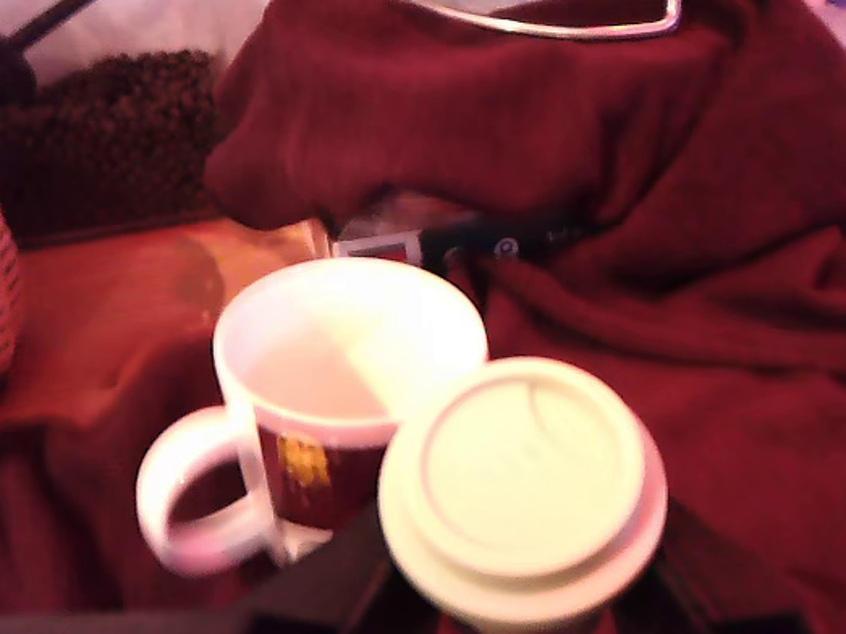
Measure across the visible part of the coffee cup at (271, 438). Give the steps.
True size ≈ 11.9 cm
Edges: (170, 566), (410, 265)
Size in the image = √((410 − 170)² + (566 − 265)²) = 385 px
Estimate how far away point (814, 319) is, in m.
0.346
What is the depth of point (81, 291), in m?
0.381
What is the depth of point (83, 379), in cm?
32.7
